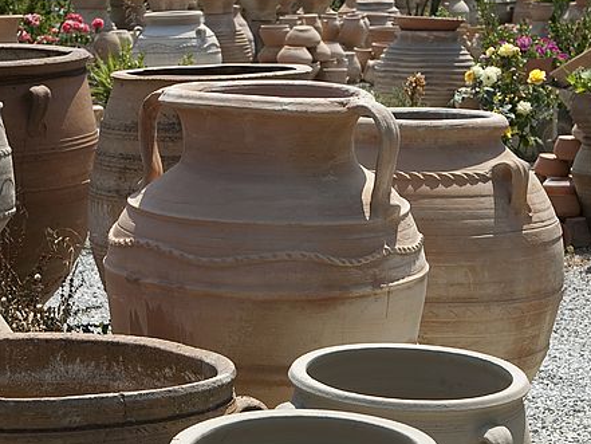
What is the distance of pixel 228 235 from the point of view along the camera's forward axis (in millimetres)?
3948

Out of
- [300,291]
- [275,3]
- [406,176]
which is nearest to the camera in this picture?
[300,291]

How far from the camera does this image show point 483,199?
5046 millimetres

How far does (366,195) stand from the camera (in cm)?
410

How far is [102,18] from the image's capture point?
12952 millimetres

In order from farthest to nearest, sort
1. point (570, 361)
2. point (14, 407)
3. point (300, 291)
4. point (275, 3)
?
point (275, 3) > point (570, 361) > point (300, 291) > point (14, 407)

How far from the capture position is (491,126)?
5.08 meters

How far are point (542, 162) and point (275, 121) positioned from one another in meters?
5.91

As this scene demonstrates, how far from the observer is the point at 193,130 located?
13.7ft

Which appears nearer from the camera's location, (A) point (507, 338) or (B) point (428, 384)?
(B) point (428, 384)

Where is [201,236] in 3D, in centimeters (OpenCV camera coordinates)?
(-23, 4, 398)

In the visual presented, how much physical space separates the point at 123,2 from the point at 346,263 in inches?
421

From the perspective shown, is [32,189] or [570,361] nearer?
[32,189]

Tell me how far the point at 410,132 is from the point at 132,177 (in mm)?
1222

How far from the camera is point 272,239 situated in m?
3.92

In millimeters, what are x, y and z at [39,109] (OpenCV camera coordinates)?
(-915, -402, 5746)

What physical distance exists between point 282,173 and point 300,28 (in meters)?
8.02

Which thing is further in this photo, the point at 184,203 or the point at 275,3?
the point at 275,3

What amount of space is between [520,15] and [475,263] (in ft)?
37.8

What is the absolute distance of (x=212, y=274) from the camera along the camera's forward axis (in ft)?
12.9

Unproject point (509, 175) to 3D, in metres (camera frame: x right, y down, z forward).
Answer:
(0.68, -0.15, 5.09)

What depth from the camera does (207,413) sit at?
9.73 ft

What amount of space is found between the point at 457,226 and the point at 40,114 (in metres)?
1.66
